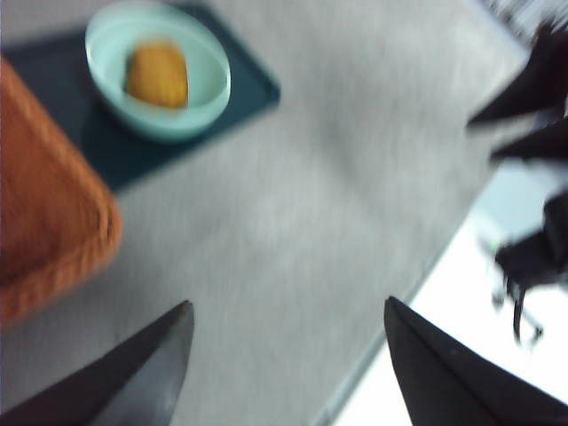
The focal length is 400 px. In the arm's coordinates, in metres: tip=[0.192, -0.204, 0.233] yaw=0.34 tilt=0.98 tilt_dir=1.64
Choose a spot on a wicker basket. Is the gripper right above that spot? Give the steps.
Wicker basket: pixel (45, 195)
Going straight down, the gripper lands at: (182, 406)
Gap right in the picture ≈ -0.121 m
Gap up in the picture ≈ 0.129 m
Picture right, in the arm's axes = (cos(yaw), sin(yaw)) = (cos(0.34), sin(0.34)) = (0.943, 0.333)
Picture up, in the arm's axes = (-sin(yaw), cos(yaw)) = (-0.333, 0.943)
Move = gap right * picture right + gap up * picture up = -0.121 * (0.943, 0.333) + 0.129 * (-0.333, 0.943) = (-0.157, 0.081) m
New position = tip + move = (0.192, -0.204) + (-0.157, 0.081) = (0.035, -0.123) m
Length of the move = sqrt((-0.157)^2 + 0.081^2) = 0.177 m
Lined up (within 0.02 m)? 0.177 >= 0.02, so no
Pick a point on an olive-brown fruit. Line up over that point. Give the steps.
Olive-brown fruit: pixel (158, 75)
Going straight down, the gripper lands at: (182, 406)
Gap right in the picture ≈ -0.066 m
Gap up in the picture ≈ 0.254 m
Picture right, in the arm's axes = (cos(yaw), sin(yaw)) = (cos(0.34), sin(0.34)) = (0.943, 0.333)
Picture up, in the arm's axes = (-sin(yaw), cos(yaw)) = (-0.333, 0.943)
Move = gap right * picture right + gap up * picture up = -0.066 * (0.943, 0.333) + 0.254 * (-0.333, 0.943) = (-0.147, 0.218) m
New position = tip + move = (0.192, -0.204) + (-0.147, 0.218) = (0.045, 0.014) m
Length of the move = sqrt((-0.147)^2 + 0.218^2) = 0.263 m
Lined up to begin with (within 0.02 m)? 0.263 >= 0.02, so no
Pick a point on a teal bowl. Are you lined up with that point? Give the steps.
Teal bowl: pixel (210, 95)
Going straight down, the gripper lands at: (182, 406)
Gap right in the picture ≈ -0.017 m (as if seen from straight overhead; perspective puts the point's pixel right of the landing spot)
Gap up in the picture ≈ 0.269 m
Picture right, in the arm's axes = (cos(yaw), sin(yaw)) = (cos(0.34), sin(0.34)) = (0.943, 0.333)
Picture up, in the arm's axes = (-sin(yaw), cos(yaw)) = (-0.333, 0.943)
Move = gap right * picture right + gap up * picture up = -0.017 * (0.943, 0.333) + 0.269 * (-0.333, 0.943) = (-0.106, 0.248) m
New position = tip + move = (0.192, -0.204) + (-0.106, 0.248) = (0.086, 0.044) m
Length of the move = sqrt((-0.106)^2 + 0.248^2) = 0.270 m
Lined up (within 0.02 m)? 0.270 >= 0.02, so no
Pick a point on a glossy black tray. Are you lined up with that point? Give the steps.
Glossy black tray: pixel (253, 88)
Going straight down, the gripper lands at: (182, 406)
Gap right in the picture ≈ 0.031 m
Gap up in the picture ≈ 0.332 m
Picture right, in the arm's axes = (cos(yaw), sin(yaw)) = (cos(0.34), sin(0.34)) = (0.943, 0.333)
Picture up, in the arm's axes = (-sin(yaw), cos(yaw)) = (-0.333, 0.943)
Move = gap right * picture right + gap up * picture up = 0.031 * (0.943, 0.333) + 0.332 * (-0.333, 0.943) = (-0.081, 0.323) m
New position = tip + move = (0.192, -0.204) + (-0.081, 0.323) = (0.111, 0.119) m
Length of the move = sqrt((-0.081)^2 + 0.323^2) = 0.333 m
Lined up (within 0.02 m)? 0.333 >= 0.02, so no
